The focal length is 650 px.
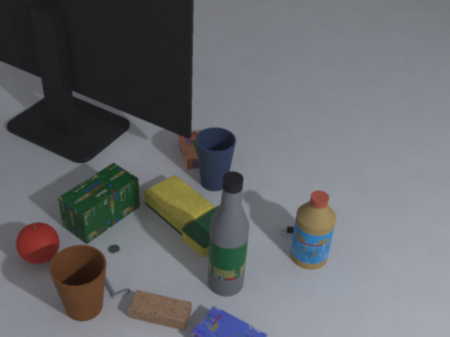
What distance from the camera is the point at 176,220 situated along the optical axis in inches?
45.25

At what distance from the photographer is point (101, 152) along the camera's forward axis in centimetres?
132.7

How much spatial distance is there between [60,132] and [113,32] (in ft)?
0.976

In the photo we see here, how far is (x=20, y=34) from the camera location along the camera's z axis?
4.245ft

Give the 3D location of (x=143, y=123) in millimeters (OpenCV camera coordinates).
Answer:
(-176, -96, 1408)

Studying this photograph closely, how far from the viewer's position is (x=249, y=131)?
1404 millimetres

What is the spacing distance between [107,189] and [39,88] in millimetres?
475

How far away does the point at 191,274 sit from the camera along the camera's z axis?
43.08 inches

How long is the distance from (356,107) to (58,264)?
2.630ft

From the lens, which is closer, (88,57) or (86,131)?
(88,57)

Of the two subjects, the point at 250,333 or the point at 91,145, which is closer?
the point at 250,333

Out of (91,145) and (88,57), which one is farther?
(91,145)

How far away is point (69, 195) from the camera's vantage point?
112.2cm

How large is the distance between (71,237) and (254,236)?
12.72 inches

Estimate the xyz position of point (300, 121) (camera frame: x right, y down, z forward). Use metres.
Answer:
(0.167, -0.103, 1.440)

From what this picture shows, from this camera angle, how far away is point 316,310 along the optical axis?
1.048 metres

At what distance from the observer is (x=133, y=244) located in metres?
1.139
